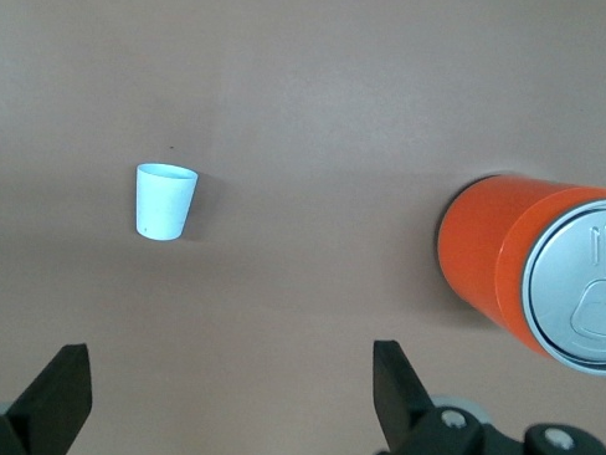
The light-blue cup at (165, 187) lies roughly 43 centimetres from the fingertips.
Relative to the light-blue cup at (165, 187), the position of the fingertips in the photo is lower.
